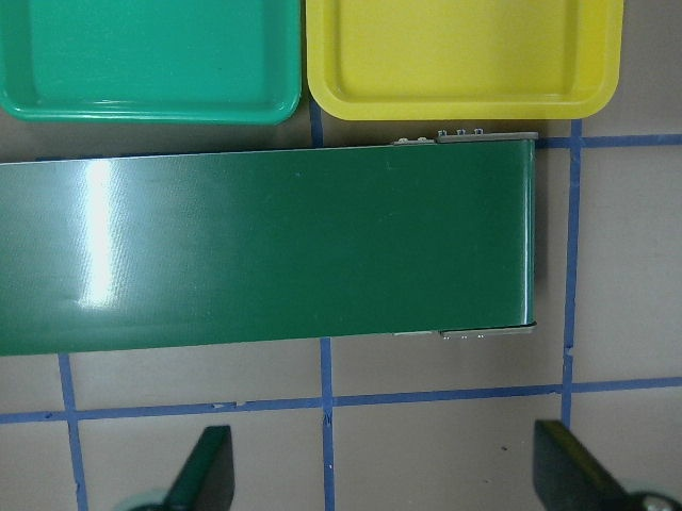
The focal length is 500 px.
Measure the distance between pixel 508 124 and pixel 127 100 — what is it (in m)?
0.337

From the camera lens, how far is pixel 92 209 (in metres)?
0.380

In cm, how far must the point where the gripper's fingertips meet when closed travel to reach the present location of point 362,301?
23.9

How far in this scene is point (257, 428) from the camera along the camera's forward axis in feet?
1.584

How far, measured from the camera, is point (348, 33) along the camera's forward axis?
429 mm

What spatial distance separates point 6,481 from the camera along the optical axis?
481 mm

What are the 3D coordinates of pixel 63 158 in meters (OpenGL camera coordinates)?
(-0.247, 0.086, -0.437)

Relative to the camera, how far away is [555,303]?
477 millimetres

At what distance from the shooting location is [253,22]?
0.424 m

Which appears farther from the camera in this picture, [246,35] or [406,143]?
[246,35]

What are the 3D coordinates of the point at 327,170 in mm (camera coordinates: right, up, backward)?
(-12, 65, -383)

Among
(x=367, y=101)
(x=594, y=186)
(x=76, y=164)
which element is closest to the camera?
(x=76, y=164)

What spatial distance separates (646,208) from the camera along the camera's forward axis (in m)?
0.468

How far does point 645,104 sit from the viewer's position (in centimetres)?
45.2

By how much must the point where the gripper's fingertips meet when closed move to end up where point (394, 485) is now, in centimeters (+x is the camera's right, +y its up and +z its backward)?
(4.0, -17.5, -33.9)

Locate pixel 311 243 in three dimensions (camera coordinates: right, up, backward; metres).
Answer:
(-0.025, 0.010, -0.391)

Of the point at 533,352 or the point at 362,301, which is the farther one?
the point at 533,352

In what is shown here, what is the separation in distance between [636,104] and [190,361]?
0.478m

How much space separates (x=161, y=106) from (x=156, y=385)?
257 mm

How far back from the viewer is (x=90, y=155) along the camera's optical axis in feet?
1.434

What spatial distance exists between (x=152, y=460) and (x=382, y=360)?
0.802 feet

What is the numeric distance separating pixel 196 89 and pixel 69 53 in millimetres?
111

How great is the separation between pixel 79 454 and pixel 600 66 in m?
0.595

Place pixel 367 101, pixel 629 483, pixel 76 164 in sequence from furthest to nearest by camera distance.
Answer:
pixel 629 483, pixel 367 101, pixel 76 164

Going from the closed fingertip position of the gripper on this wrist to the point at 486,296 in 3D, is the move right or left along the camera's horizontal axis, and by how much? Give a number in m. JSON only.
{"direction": "right", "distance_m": 0.104}

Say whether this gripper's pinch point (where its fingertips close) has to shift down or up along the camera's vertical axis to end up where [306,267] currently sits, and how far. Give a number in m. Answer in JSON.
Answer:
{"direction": "up", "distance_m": 0.048}

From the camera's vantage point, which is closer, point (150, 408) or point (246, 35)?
point (246, 35)
